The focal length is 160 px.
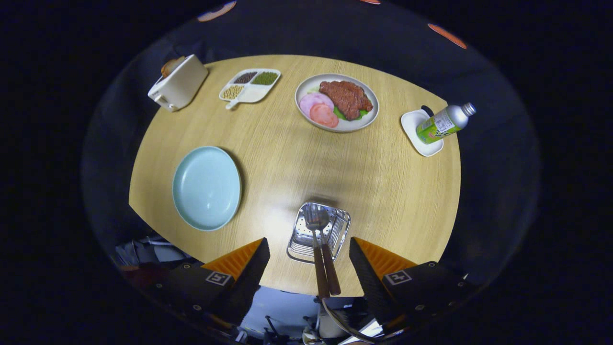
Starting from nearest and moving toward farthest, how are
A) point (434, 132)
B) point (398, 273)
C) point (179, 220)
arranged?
point (398, 273) → point (434, 132) → point (179, 220)

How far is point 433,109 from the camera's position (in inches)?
13.39

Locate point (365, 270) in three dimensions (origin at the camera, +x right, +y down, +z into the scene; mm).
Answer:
(41, 77, 93)

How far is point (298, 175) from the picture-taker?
12.20 inches

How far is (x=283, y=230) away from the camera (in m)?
0.293

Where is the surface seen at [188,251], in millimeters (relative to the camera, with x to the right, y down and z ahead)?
(-320, 219, 273)

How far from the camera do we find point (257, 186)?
30.7cm

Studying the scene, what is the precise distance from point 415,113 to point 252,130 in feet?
1.413

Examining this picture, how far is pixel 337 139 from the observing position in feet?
1.055

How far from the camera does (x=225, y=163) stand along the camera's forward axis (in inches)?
11.89

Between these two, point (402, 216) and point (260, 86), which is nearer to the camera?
point (402, 216)

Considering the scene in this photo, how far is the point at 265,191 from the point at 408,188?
31.0 centimetres

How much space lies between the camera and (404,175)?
308 millimetres

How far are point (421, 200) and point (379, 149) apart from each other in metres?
0.171

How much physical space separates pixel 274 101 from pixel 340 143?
207 millimetres

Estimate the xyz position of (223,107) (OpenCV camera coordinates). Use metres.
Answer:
(-0.235, -0.223, 0.337)

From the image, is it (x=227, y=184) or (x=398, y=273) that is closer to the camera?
(x=398, y=273)

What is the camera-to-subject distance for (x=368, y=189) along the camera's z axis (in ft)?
1.000

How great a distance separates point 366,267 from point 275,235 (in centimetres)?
23.6

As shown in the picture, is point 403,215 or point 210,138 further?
point 210,138

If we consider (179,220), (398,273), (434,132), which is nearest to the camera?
(398,273)

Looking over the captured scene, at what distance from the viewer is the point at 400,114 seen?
0.333 m

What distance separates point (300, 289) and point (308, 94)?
0.518 meters
